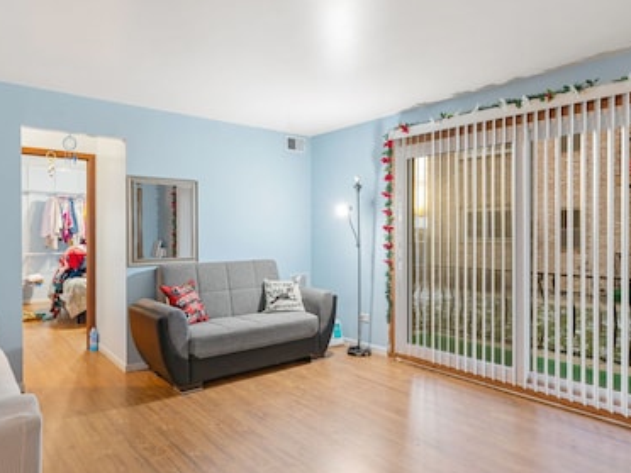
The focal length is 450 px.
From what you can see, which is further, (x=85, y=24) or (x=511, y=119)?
(x=511, y=119)

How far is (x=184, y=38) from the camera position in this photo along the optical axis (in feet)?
9.46

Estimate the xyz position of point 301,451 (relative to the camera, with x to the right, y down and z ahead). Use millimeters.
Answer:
(-86, 1301, 2701)

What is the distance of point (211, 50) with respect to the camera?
306 centimetres

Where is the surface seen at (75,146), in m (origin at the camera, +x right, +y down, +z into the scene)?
(-2.40, -0.90, 4.50)

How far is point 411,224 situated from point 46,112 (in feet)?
11.6

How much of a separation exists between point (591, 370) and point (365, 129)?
10.3ft

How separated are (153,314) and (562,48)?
3.65 m

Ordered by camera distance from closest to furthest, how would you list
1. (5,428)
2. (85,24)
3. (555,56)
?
(5,428) → (85,24) → (555,56)

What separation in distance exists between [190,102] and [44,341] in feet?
11.8

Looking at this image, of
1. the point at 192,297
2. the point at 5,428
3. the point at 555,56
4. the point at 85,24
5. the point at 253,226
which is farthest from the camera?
the point at 253,226

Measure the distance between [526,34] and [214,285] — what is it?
11.3 ft

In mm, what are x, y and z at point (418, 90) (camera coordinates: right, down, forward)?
(909, -1289, 3962)

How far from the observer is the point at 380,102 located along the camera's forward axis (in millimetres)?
4330

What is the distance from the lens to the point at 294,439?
9.40 ft

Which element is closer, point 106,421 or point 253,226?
point 106,421

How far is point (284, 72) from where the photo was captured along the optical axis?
11.4ft

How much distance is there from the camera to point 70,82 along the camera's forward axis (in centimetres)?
371

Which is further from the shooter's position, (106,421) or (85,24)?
(106,421)

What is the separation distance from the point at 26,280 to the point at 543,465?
7829 mm

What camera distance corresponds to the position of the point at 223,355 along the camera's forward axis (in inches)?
154

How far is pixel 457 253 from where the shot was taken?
161 inches

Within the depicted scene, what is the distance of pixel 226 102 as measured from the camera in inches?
169
